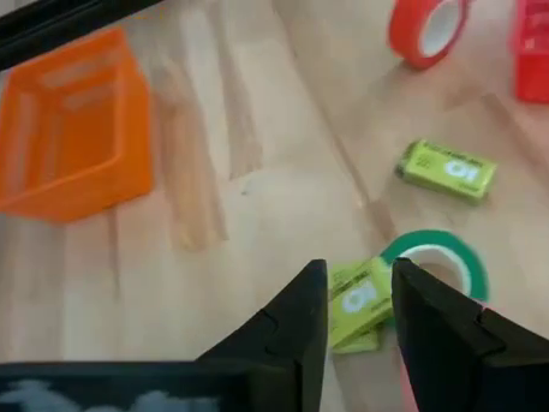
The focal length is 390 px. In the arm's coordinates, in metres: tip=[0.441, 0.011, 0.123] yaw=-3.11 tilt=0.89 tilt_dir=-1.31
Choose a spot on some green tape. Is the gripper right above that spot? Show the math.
Green tape: pixel (436, 260)
Going straight down, the gripper lands at: (413, 358)
Error right in the picture ≈ 0.019 m
Error up in the picture ≈ 0.057 m
Picture right, in the arm's axes = (cos(yaw), sin(yaw)) = (cos(-3.11), sin(-3.11)) = (-1.000, -0.032)
Picture up, in the arm's axes = (-sin(yaw), cos(yaw)) = (0.032, -1.000)
Move = error right * picture right + error up * picture up = 0.019 * (-1.000, -0.032) + 0.057 * (0.032, -1.000) = (-0.017, -0.058) m
Goal = tip + move = (0.441, 0.011) + (-0.017, -0.058) = (0.424, -0.047) m
Length of the move = sqrt((-0.017)^2 + (-0.058)^2) = 0.060 m
Lined up (within 0.02 m)? 0.060 >= 0.02, so no
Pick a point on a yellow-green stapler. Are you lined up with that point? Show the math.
Yellow-green stapler: pixel (354, 305)
Going straight down, the gripper lands at: (413, 358)
Error right in the picture ≈ -0.025 m
Error up in the picture ≈ 0.022 m
Picture right, in the arm's axes = (cos(yaw), sin(yaw)) = (cos(-3.11), sin(-3.11)) = (-1.000, -0.032)
Picture up, in the arm's axes = (-sin(yaw), cos(yaw)) = (0.032, -1.000)
Move = error right * picture right + error up * picture up = -0.025 * (-1.000, -0.032) + 0.022 * (0.032, -1.000) = (0.026, -0.021) m
Goal = tip + move = (0.441, 0.011) + (0.026, -0.021) = (0.467, -0.010) m
Length of the move = sqrt(0.026^2 + (-0.021)^2) = 0.033 m
Lined up (within 0.02 m)? 0.033 >= 0.02, so no
